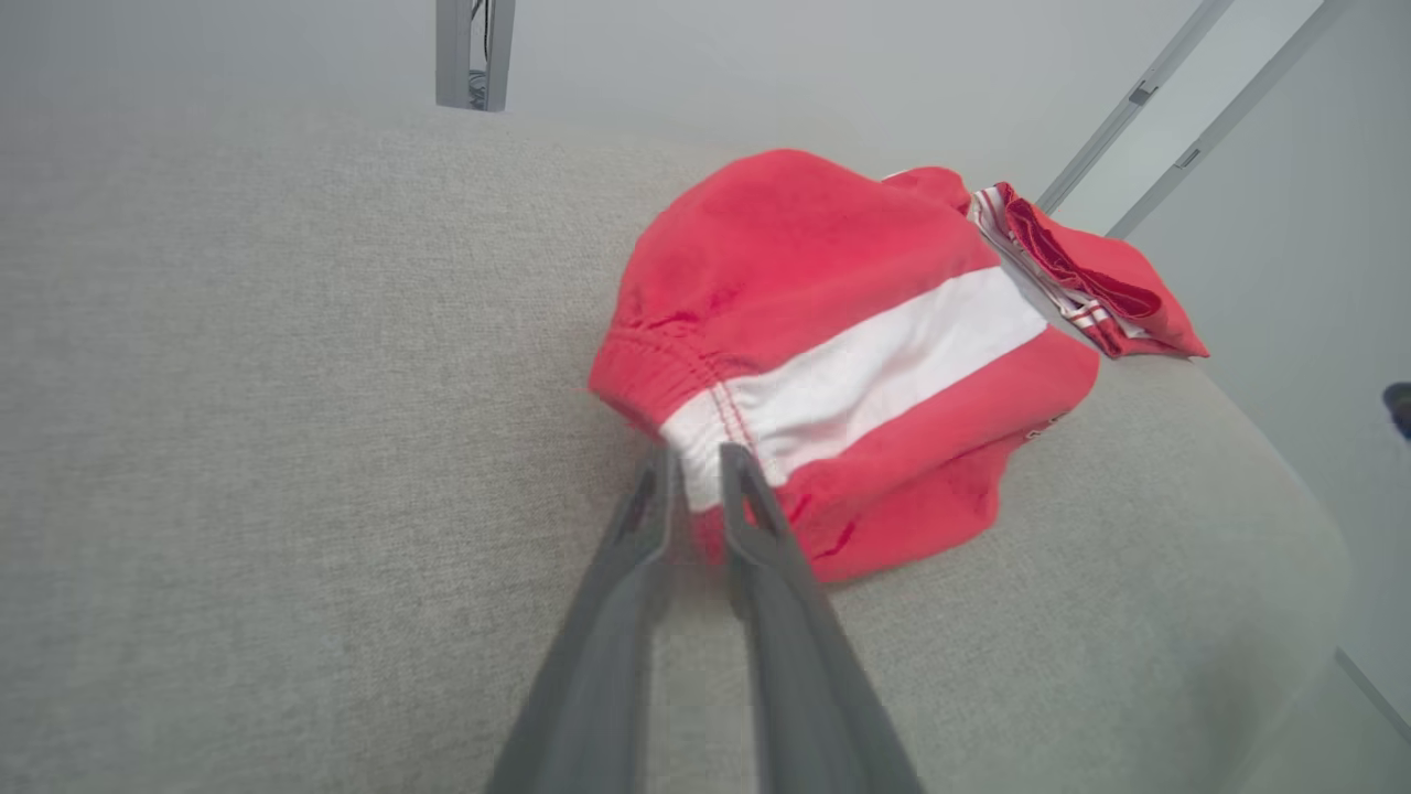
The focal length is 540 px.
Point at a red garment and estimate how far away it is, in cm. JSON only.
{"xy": [1095, 274], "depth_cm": 39.2}
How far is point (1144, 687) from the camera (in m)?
0.212
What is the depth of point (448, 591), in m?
0.139
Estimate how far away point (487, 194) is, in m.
0.252
